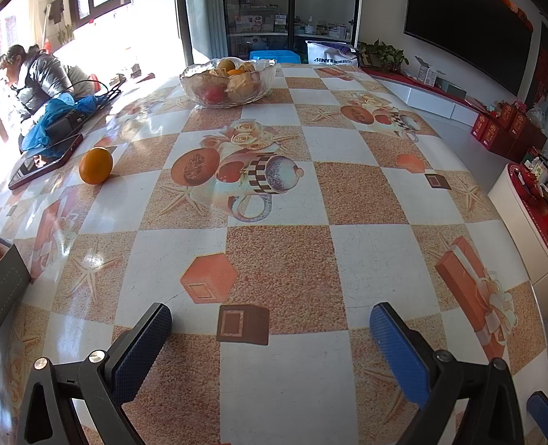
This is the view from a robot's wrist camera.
What's the camera's distance to the spot at (110, 114) in m?
0.290
Does the spot at (220, 172) lie beyond 0.1 meters of the camera?
yes
Pick the nearer of the spot at (186, 307) and the spot at (387, 348).
spot at (387, 348)
